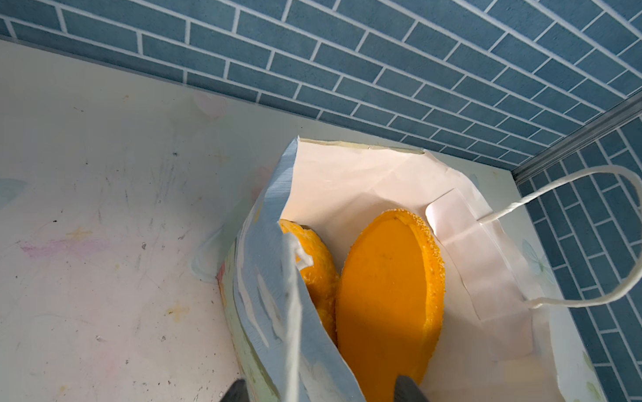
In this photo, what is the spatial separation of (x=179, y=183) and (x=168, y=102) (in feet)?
0.445

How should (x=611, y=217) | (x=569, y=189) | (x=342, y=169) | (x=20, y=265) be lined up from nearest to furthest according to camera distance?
(x=342, y=169)
(x=20, y=265)
(x=611, y=217)
(x=569, y=189)

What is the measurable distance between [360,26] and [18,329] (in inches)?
21.30

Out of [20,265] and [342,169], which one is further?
[20,265]

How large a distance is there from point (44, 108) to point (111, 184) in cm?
12.7

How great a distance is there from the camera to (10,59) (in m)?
0.392

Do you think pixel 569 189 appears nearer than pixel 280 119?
No

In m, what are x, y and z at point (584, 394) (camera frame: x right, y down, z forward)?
(0.556, 0.379, 0.597)

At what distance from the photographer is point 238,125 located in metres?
0.503

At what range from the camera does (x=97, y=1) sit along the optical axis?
0.403 m

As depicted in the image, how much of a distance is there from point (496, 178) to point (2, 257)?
977 mm

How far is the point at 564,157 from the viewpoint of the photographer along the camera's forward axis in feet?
2.537

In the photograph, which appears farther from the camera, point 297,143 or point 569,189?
point 569,189

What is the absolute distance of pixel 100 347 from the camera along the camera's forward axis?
0.296m

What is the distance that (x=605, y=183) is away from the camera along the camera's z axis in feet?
2.288

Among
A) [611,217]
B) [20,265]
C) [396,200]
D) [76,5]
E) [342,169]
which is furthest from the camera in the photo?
[611,217]

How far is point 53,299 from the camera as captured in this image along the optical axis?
0.978ft

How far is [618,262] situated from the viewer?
0.658 m

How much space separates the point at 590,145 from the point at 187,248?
3.022ft

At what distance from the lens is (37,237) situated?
317mm

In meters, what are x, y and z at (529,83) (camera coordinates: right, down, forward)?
(0.419, -0.218, 0.606)

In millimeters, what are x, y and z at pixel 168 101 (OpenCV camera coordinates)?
(-236, -142, 464)

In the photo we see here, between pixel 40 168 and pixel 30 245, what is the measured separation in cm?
9.0
